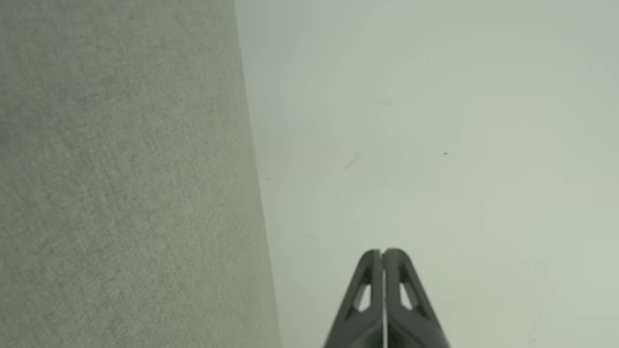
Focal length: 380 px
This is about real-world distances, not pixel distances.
Between the spot at pixel column 396, row 99 and the spot at pixel column 139, row 262, the distance is 39.8 cm.
The distance from the camera to the spot at pixel column 111, row 94 is 18.2 cm.
Measured from the camera, the spot at pixel column 330, row 84 sits behind the spot at pixel column 139, row 262 by 32.9 cm.
The range from the camera to the spot at pixel column 73, row 304 is 15.6 cm.
The spot at pixel column 396, row 99 has a depth from the camera of 51.2 cm.
The depth of the spot at pixel column 115, row 318 is 17.8 cm.
